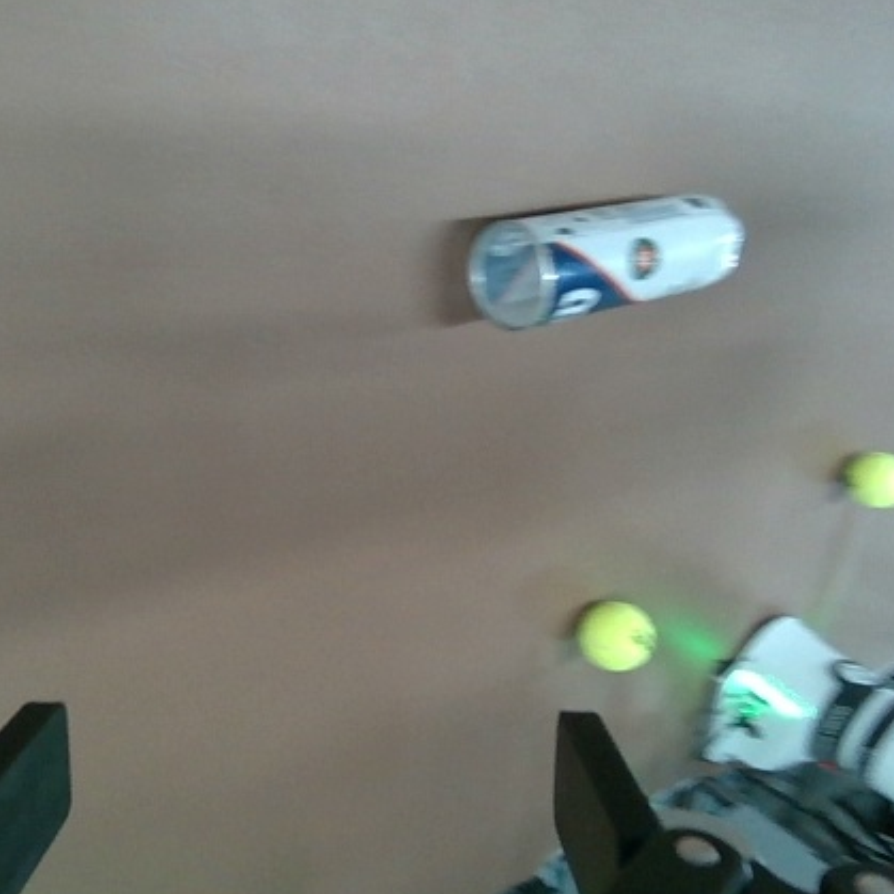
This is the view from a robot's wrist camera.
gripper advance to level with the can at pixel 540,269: 390 millimeters
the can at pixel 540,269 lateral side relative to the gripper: right
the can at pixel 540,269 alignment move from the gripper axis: right: 124 millimeters; up: 143 millimeters
